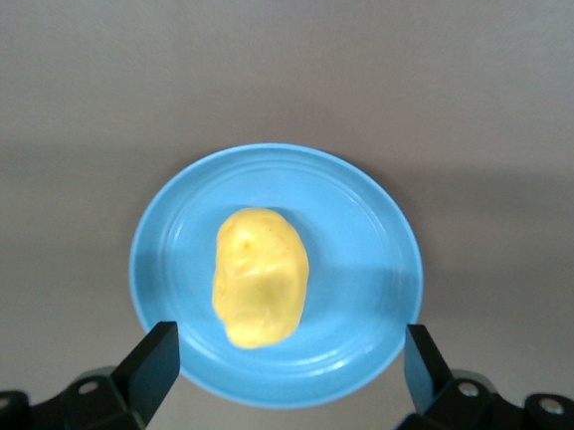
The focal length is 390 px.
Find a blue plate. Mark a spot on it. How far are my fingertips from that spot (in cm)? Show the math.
Where the fingertips would meet: pixel (295, 332), depth ≈ 16.4 cm
Blue plate: pixel (365, 283), depth ≈ 27.0 cm
Ahead = object depth − fingertip depth = 27.0 − 16.4 = 10.6 cm
Right of the fingertips ≈ 4.2 cm
Down from the fingertips ≈ 0.4 cm
Distance = √(ahead² + right² + down²) = √(10.6² + 4.2² + 0.4²) = 11.4 cm
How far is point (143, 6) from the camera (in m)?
0.23
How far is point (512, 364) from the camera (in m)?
0.29
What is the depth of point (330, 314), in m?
0.28
